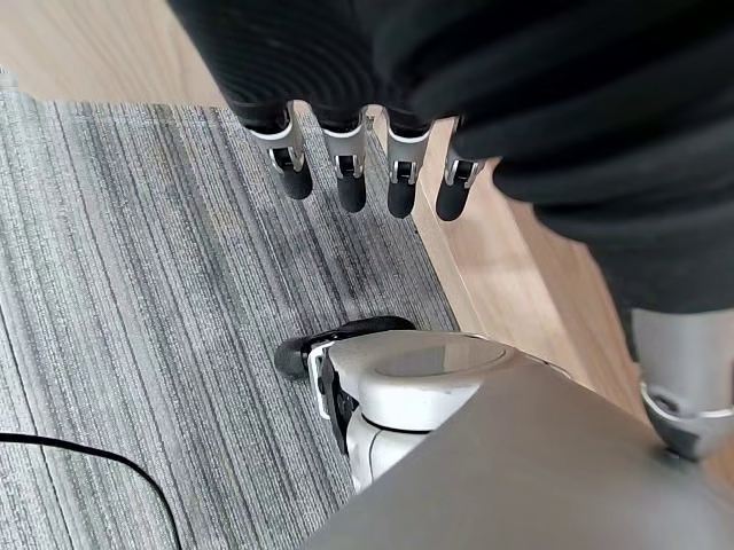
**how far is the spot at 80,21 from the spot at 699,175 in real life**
18.5 in

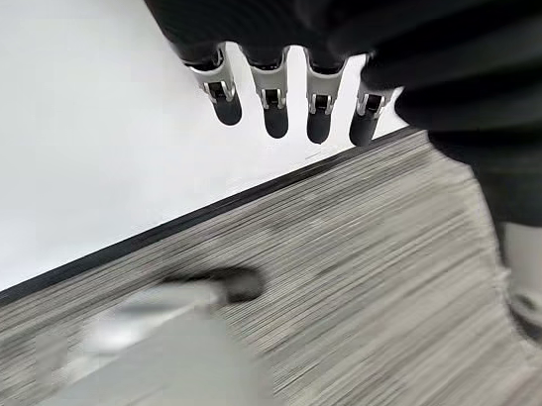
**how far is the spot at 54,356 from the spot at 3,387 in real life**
3.0 in

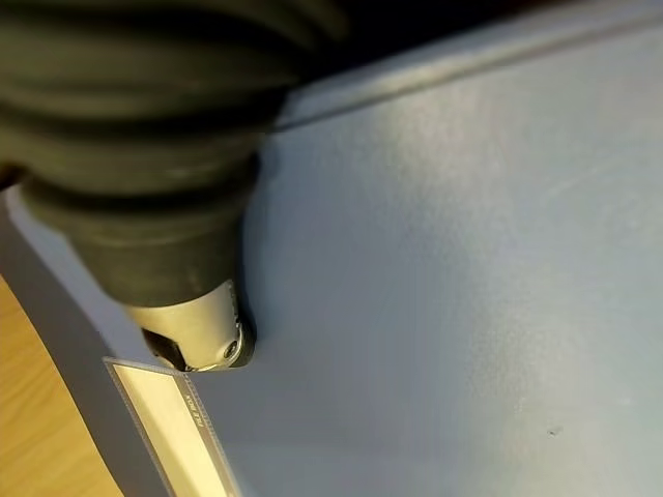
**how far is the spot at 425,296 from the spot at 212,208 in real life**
1.8 in

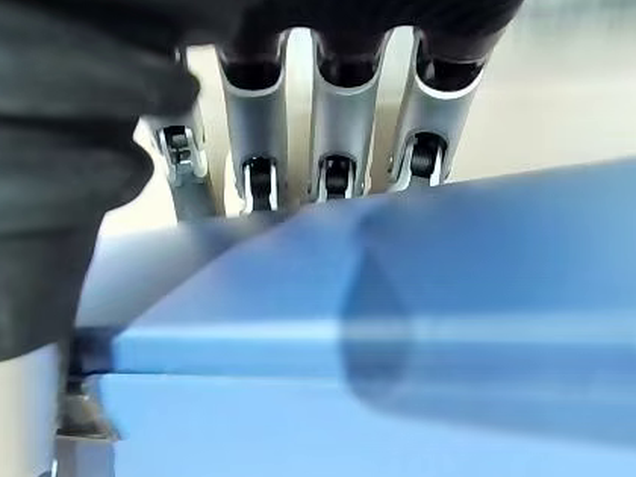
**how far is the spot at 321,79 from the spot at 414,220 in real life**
1.9 in

